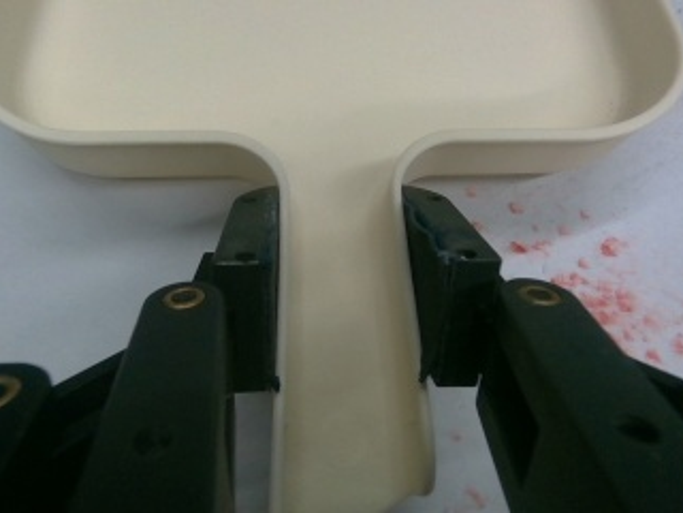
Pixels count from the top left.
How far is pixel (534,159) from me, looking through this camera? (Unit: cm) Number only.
10.9
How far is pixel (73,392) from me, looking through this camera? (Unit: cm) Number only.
6.0
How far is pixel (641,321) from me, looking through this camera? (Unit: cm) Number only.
12.0
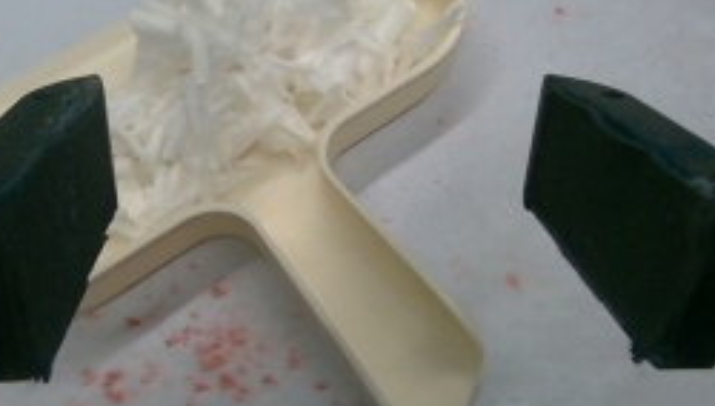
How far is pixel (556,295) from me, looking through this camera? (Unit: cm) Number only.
16.3
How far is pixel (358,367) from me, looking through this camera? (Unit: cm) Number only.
15.1
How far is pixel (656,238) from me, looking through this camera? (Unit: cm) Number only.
8.6
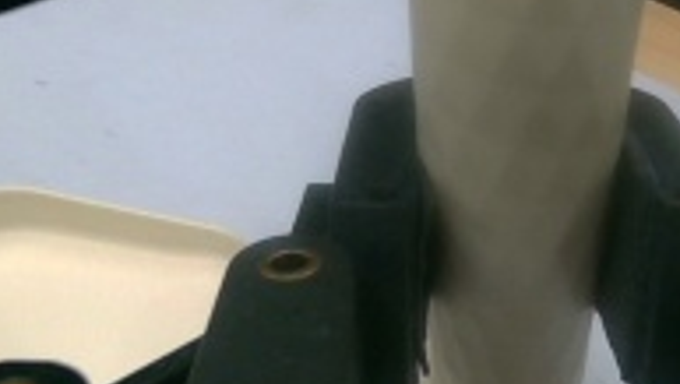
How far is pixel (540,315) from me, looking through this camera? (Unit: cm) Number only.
9.3
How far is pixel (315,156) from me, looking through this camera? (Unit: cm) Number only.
31.0
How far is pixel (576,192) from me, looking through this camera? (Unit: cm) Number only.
8.1
